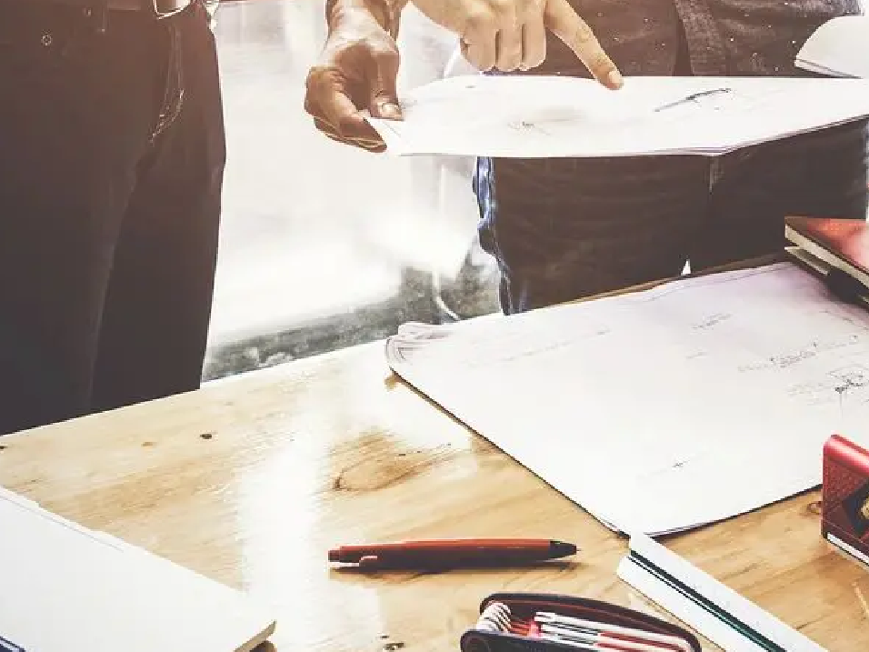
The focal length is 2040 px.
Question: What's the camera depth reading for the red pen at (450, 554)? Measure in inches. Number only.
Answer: 46.4

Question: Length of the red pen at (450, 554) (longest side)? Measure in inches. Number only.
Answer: 5.6

